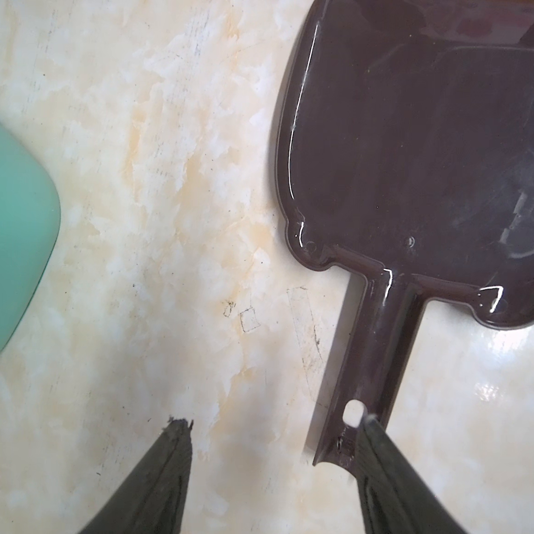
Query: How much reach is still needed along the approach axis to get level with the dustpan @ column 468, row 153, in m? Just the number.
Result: 0.101
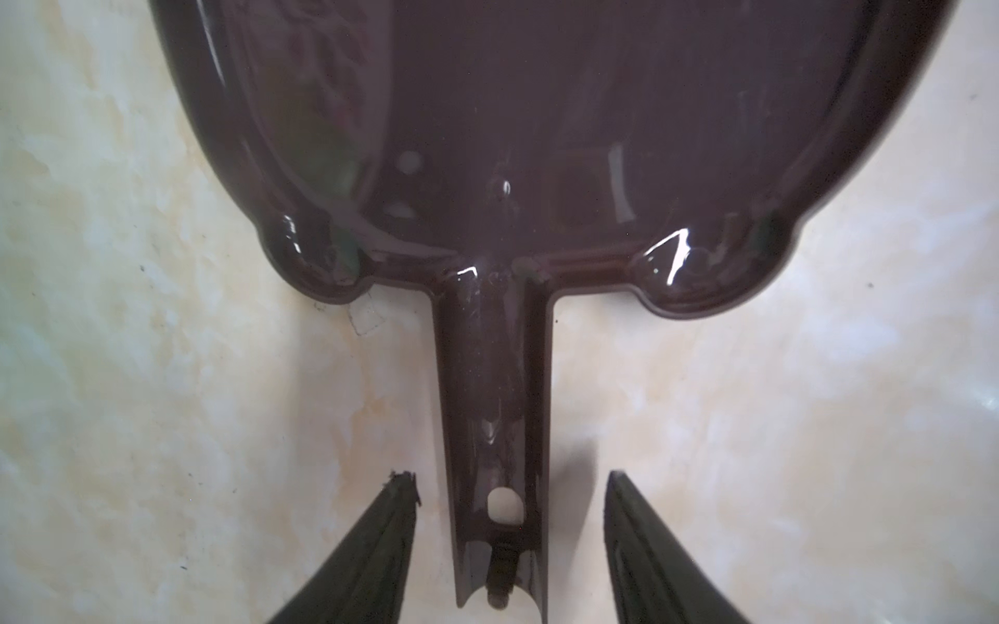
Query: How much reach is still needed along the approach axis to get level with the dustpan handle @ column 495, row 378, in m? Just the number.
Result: 0.020
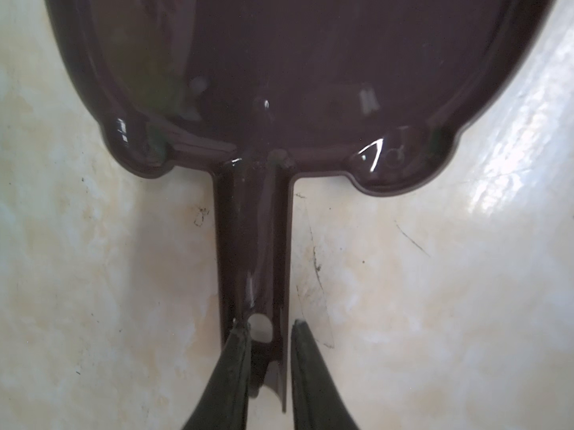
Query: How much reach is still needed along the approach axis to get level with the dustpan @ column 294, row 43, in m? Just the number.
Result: 0.043
